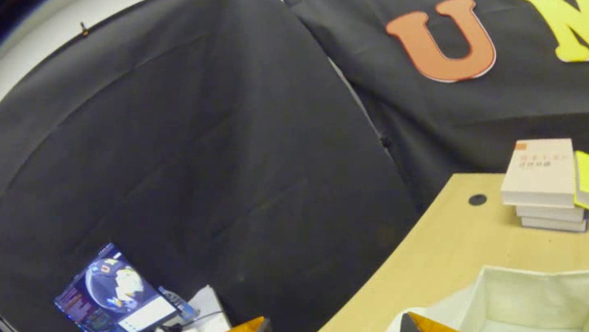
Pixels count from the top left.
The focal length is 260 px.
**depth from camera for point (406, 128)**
36.0 in.

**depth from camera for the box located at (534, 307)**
7.5 in.

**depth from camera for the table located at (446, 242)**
21.7 in.

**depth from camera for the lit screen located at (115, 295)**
24.6 in.

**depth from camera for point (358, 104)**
38.5 in.

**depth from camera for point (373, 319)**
17.2 in.

